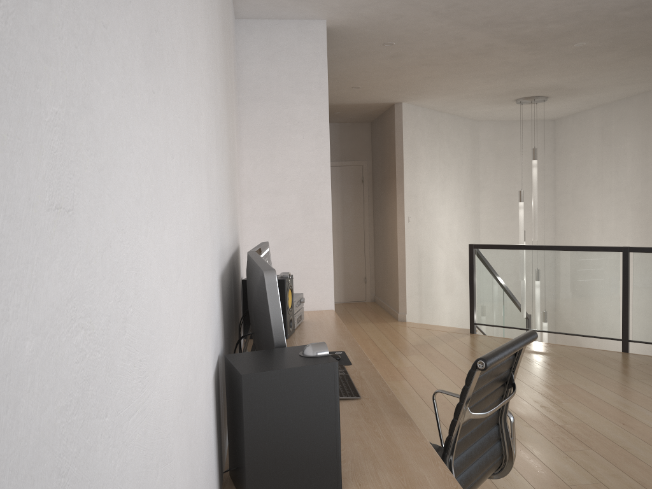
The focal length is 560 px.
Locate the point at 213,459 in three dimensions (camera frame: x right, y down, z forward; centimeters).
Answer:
(-25, 48, 125)

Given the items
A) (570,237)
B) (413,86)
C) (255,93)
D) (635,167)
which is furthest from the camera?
(570,237)

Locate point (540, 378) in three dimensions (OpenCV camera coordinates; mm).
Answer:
(1763, 1100, 4633)

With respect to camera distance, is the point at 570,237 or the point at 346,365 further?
the point at 570,237

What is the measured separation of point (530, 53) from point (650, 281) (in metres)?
2.36

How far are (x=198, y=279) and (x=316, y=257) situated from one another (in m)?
2.77

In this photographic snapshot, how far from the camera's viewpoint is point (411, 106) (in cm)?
704

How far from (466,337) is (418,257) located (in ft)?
4.64

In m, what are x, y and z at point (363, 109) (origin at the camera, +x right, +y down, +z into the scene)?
(0.49, -1.74, 7.31)

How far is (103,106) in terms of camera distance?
18.3 inches

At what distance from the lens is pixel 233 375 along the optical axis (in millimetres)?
1380

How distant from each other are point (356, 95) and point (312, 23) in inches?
105

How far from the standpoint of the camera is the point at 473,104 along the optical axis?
23.4 feet

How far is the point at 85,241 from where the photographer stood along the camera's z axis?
41 cm

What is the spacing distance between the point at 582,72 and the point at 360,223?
3.82 metres

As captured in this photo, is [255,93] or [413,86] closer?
[255,93]

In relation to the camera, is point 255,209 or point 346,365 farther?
point 255,209

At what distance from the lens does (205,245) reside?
1.25m

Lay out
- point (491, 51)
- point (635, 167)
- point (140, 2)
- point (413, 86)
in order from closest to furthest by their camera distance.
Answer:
point (140, 2)
point (491, 51)
point (413, 86)
point (635, 167)

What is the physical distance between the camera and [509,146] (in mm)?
8702

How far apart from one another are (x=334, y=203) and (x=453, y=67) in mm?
3563

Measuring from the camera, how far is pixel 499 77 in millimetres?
5675

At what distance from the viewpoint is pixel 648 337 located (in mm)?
5228
